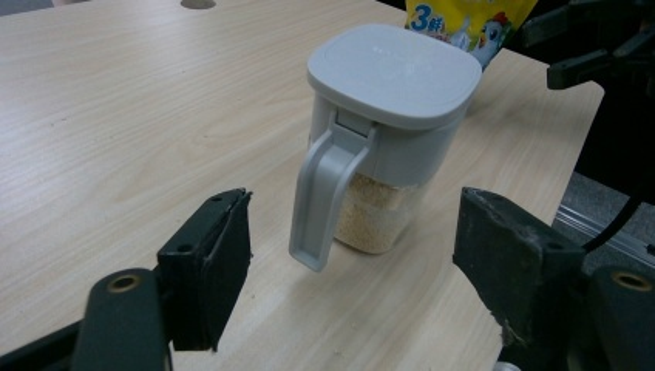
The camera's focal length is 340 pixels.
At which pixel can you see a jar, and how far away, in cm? (386, 139), 14.8cm
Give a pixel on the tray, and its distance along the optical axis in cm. The camera can't see the tray from here.
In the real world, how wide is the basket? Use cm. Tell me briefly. I can't find the basket in this picture.
